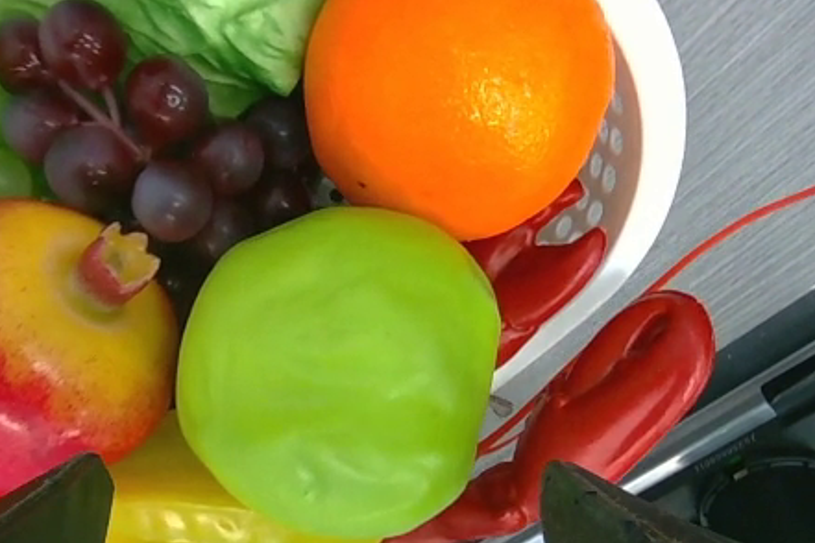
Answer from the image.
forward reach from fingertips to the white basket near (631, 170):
9.3 cm
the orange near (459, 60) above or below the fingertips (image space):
above
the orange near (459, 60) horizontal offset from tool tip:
right: 2.9 cm
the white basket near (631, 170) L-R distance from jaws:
right: 8.5 cm
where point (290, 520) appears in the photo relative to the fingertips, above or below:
below
